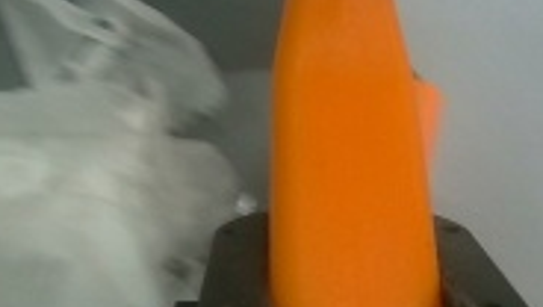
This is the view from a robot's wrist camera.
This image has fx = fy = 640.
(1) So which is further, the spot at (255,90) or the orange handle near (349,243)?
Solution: the spot at (255,90)
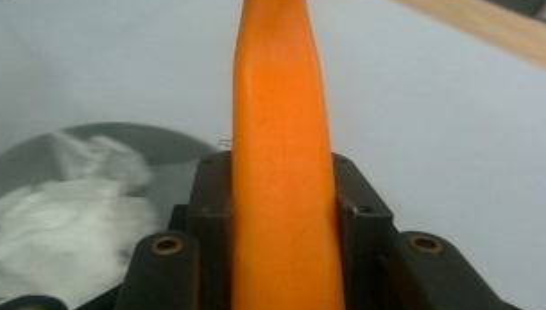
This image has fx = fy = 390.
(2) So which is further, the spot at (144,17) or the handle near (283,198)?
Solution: the spot at (144,17)
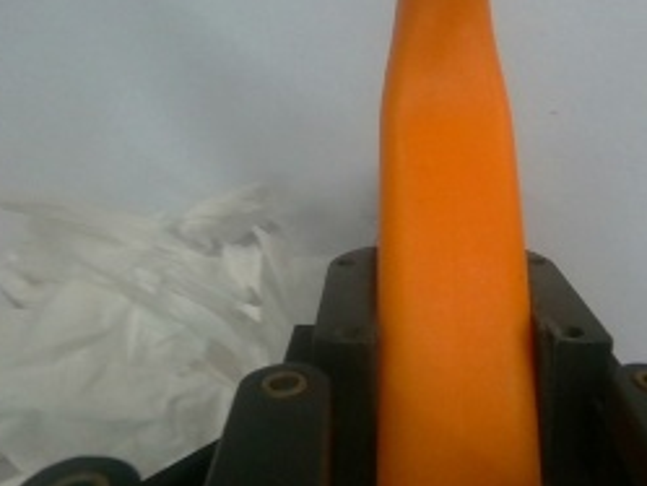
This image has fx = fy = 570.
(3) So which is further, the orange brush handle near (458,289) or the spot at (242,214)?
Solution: the spot at (242,214)
